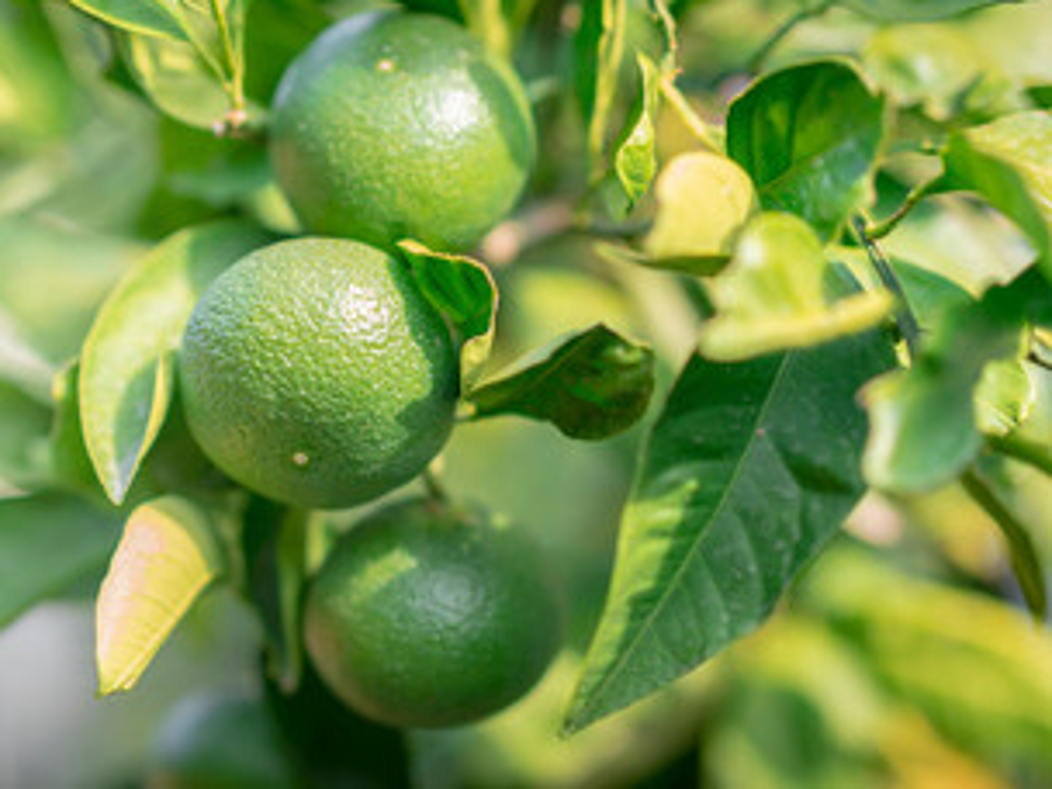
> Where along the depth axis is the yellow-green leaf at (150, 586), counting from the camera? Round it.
31 centimeters
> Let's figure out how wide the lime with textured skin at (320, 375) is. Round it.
5 centimeters
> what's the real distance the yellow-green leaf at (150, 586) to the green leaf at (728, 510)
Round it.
11 centimeters
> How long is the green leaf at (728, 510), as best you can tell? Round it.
9 centimeters
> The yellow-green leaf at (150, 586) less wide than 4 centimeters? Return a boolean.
true
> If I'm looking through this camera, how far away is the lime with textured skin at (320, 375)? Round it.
30 centimeters
